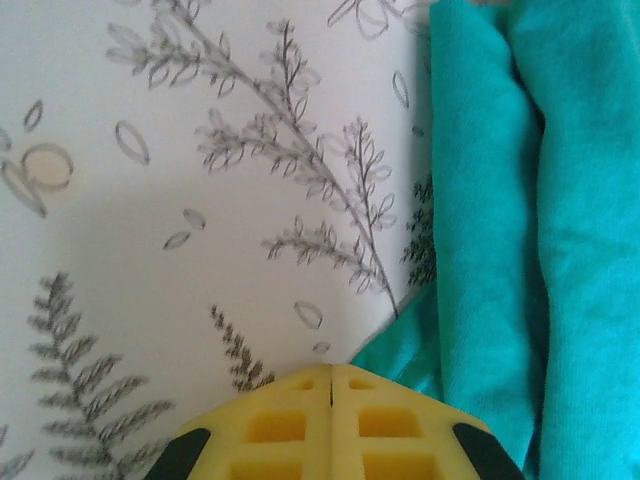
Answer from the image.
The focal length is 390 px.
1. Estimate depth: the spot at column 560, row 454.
Looks like 8.0 cm.
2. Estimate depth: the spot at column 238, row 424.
Looks like 6.6 cm.
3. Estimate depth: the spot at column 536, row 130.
Looks like 8.6 cm.
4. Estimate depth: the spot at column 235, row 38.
Looks like 7.8 cm.
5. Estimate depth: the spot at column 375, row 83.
Looks like 9.3 cm.
